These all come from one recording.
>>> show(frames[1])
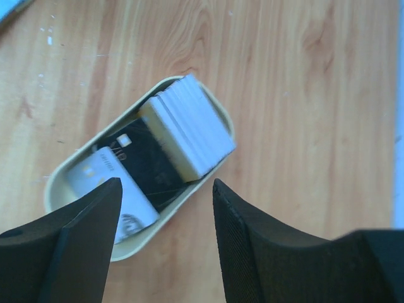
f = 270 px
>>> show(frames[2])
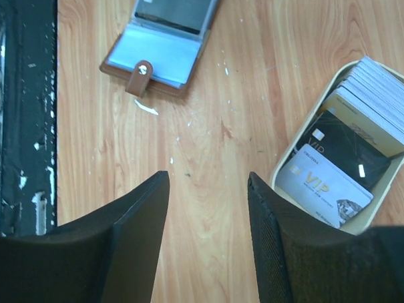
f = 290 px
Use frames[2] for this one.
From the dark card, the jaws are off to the left as seen in the photo.
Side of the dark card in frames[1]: left.
